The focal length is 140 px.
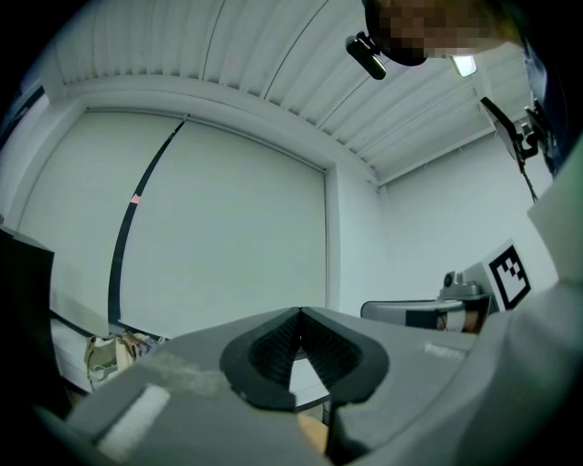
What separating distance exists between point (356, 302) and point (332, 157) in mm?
1604

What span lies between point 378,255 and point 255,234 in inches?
54.62

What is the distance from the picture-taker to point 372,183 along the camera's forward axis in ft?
6.209

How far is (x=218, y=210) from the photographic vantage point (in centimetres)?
98.0

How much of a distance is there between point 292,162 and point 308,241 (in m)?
0.891

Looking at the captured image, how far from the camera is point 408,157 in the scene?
1474 mm

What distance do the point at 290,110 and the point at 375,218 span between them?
165.7 cm

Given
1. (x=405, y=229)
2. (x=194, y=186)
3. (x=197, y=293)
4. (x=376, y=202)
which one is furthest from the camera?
(x=376, y=202)

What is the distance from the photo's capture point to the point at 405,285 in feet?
4.497

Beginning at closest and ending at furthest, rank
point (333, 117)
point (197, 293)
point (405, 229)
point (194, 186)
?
point (197, 293) < point (194, 186) < point (333, 117) < point (405, 229)

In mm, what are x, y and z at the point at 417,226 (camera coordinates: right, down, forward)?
(1625, -95, 1418)

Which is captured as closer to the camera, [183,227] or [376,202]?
[183,227]

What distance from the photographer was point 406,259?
4.762 feet

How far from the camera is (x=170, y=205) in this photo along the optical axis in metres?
0.830

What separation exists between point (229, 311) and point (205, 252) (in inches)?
17.50

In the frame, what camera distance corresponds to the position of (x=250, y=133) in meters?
1.232

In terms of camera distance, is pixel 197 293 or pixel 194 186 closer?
pixel 197 293

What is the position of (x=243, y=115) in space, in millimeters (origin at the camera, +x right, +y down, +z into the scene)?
(-454, -1110, 1048)

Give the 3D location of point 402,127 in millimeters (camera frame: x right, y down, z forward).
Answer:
(1322, -1270, 1144)

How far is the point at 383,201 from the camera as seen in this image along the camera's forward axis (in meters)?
1.871

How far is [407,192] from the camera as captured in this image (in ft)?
5.263

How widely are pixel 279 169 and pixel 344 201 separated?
2.491 feet

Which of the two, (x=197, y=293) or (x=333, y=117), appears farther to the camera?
(x=333, y=117)
